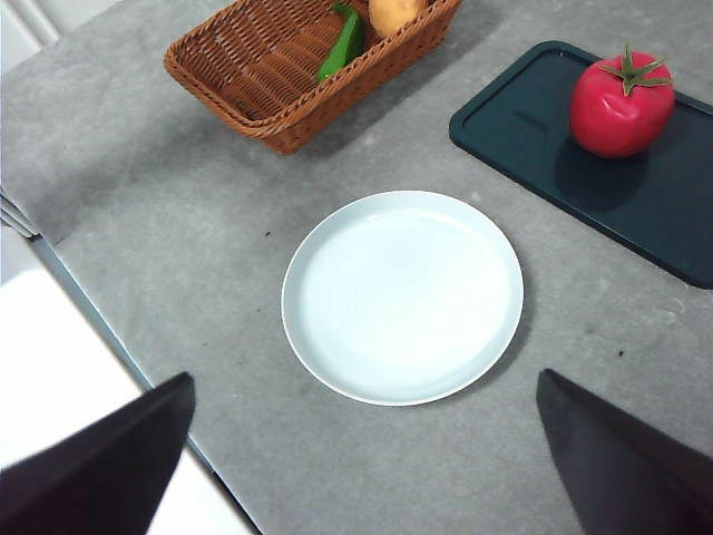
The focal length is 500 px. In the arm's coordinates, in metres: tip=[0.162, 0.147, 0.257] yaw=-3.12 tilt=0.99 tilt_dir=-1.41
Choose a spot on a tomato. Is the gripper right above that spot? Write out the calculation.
Tomato: pixel (622, 95)
Where the gripper would land: (440, 527)
Offset right in the image ≈ 0.165 m
Offset up in the image ≈ 0.278 m
Image right, in the arm's axes = (cos(yaw), sin(yaw)) = (cos(-3.12), sin(-3.12)) = (-1.000, -0.022)
Image up, in the arm's axes = (-sin(yaw), cos(yaw)) = (0.022, -1.000)
Move = offset right × image right + offset up × image up = 0.165 × (-1.000, -0.022) + 0.278 × (0.022, -1.000) = (-0.159, -0.282) m
New position = tip + move = (0.162, 0.147) + (-0.159, -0.282) = (0.003, -0.135) m
Distance to move = √((-0.159)² + (-0.282)²) = 0.324 m
Lined up (within 0.02 m)? 0.324 ≥ 0.02, so no
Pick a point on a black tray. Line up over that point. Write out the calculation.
Black tray: pixel (650, 200)
Where the gripper would land: (440, 527)
Offset right in the image ≈ 0.186 m
Offset up in the image ≈ 0.227 m
Image right, in the arm's axes = (cos(yaw), sin(yaw)) = (cos(-3.12), sin(-3.12)) = (-1.000, -0.022)
Image up, in the arm's axes = (-sin(yaw), cos(yaw)) = (0.022, -1.000)
Move = offset right × image right + offset up × image up = 0.186 × (-1.000, -0.022) + 0.227 × (0.022, -1.000) = (-0.181, -0.231) m
New position = tip + move = (0.162, 0.147) + (-0.181, -0.231) = (-0.019, -0.084) m
Distance to move = √((-0.181)² + (-0.231)²) = 0.293 m
Already lined up (within 0.02 m)? 0.293 ≥ 0.02, so no
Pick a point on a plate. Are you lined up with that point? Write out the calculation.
Plate: pixel (402, 289)
Where the gripper would land: (440, 527)
Offset right in the image ≈ -0.014 m
Offset up in the image ≈ 0.168 m
Image right, in the arm's axes = (cos(yaw), sin(yaw)) = (cos(-3.12), sin(-3.12)) = (-1.000, -0.022)
Image up, in the arm's axes = (-sin(yaw), cos(yaw)) = (0.022, -1.000)
Move = offset right × image right + offset up × image up = -0.014 × (-1.000, -0.022) + 0.168 × (0.022, -1.000) = (0.018, -0.168) m
New position = tip + move = (0.162, 0.147) + (0.018, -0.168) = (0.180, -0.021) m
Distance to move = √(0.018² + (-0.168)²) = 0.169 m
Lined up (within 0.02 m)? 0.169 ≥ 0.02, so no
